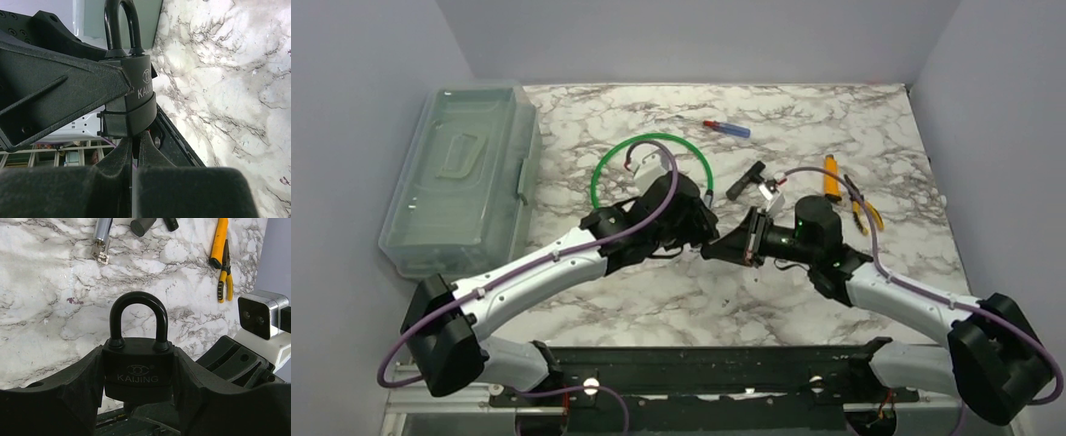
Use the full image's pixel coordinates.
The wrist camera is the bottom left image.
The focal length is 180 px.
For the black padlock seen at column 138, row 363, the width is 5.2 centimeters.
